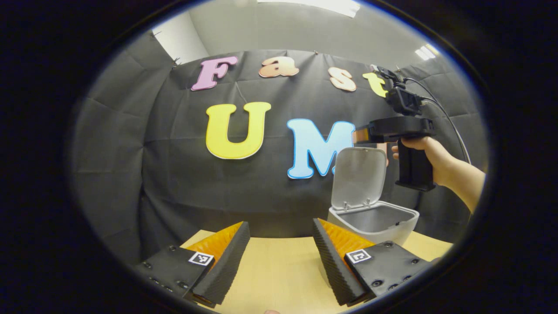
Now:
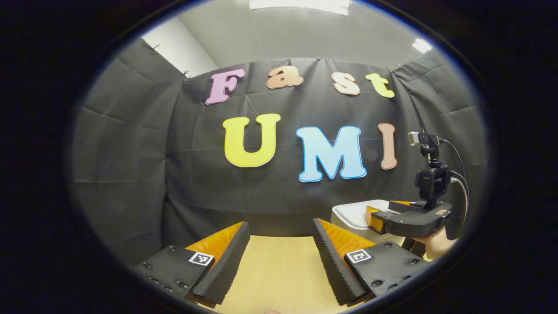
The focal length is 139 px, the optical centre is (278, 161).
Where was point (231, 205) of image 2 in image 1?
[211, 202]
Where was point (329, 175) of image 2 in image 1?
[320, 172]
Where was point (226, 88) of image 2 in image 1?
[215, 74]
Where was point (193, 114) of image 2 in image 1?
[176, 100]
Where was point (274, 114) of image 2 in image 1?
[264, 103]
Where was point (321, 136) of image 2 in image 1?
[314, 129]
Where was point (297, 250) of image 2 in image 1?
[285, 251]
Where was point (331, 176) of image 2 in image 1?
[323, 173]
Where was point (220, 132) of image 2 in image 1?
[203, 120]
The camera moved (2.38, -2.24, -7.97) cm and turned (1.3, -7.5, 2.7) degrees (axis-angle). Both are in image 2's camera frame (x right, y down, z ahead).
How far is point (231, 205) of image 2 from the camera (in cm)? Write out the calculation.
In image 1: (211, 202)
Lens distortion: too large to triangulate
Estimated depth ≈ 75.8 cm
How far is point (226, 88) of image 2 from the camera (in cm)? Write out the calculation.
In image 1: (215, 74)
Lens distortion: too large to triangulate
Estimated depth ≈ 84.9 cm
